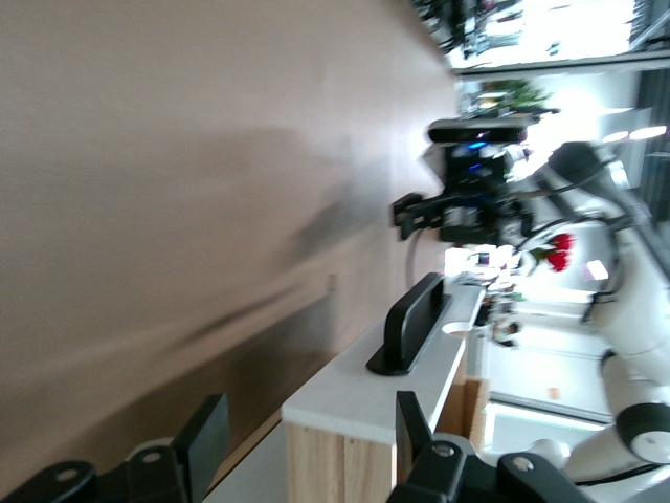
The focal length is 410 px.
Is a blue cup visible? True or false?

False.

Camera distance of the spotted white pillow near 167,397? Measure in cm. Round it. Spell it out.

Spotted white pillow not found.

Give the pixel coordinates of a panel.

387,384

